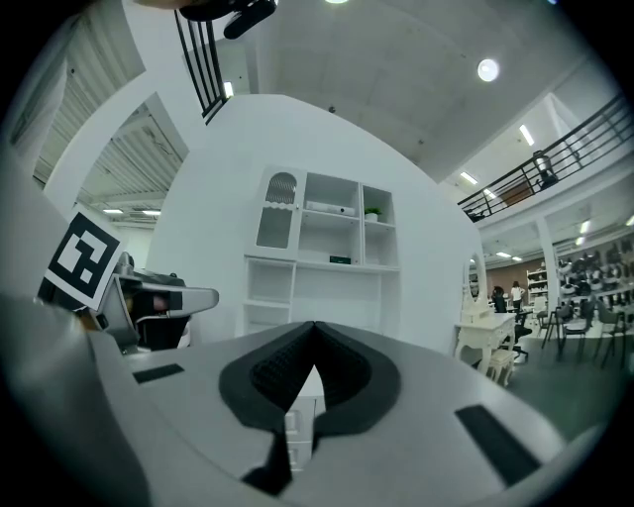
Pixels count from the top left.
The point at <423, 243> sits 1.30 m from the camera.
The point at <411, 269> sits 1.20 m from the camera.
The point at <193, 337> sits 0.76 m from the camera.
The point at <250, 196> sits 1.08 m from the camera.
The point at <388, 139> sits 3.01 m from the camera.
The point at <409, 257> sits 1.22 m from the camera.
